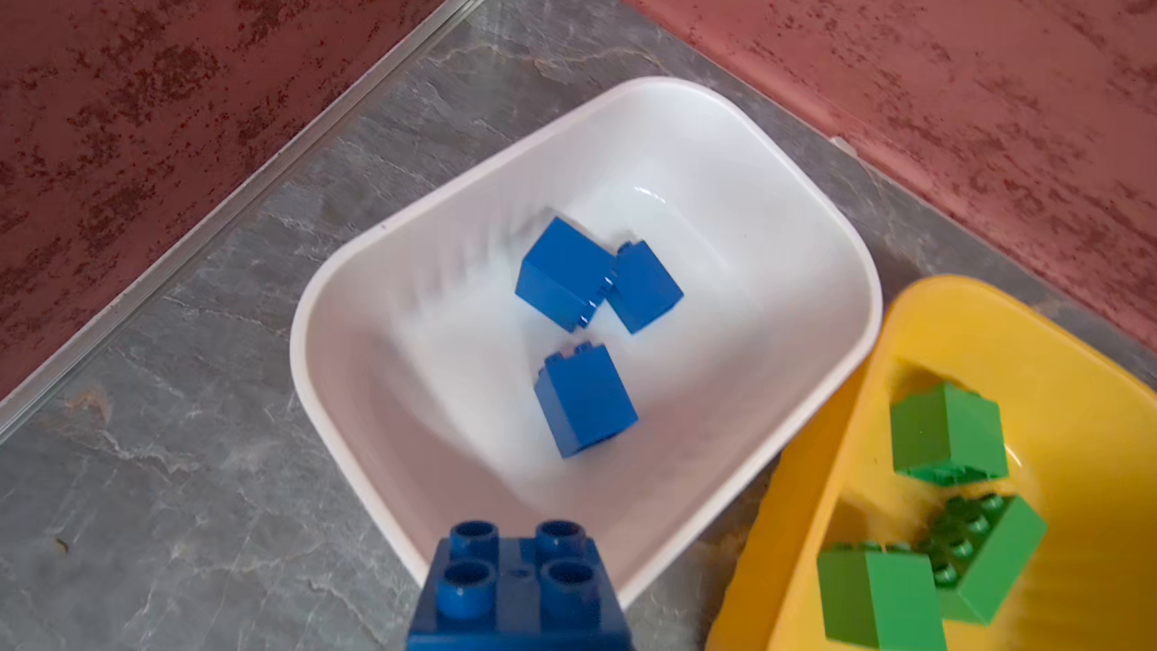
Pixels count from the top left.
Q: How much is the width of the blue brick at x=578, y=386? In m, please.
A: It's about 0.039 m across.
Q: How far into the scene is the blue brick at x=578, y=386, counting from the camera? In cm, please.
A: That's 21.4 cm.
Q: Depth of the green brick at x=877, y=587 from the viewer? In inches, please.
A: I'd say 8.1 in.
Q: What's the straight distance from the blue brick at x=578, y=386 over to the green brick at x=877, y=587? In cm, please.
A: My estimate is 15.5 cm.
